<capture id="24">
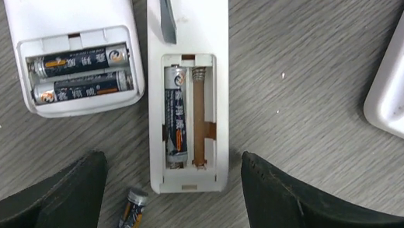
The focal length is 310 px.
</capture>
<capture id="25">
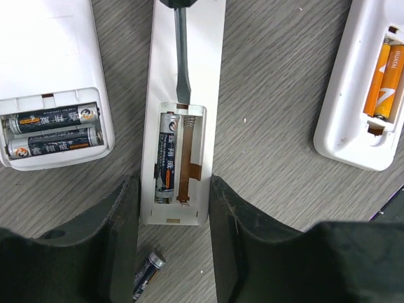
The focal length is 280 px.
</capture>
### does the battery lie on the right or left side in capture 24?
Left

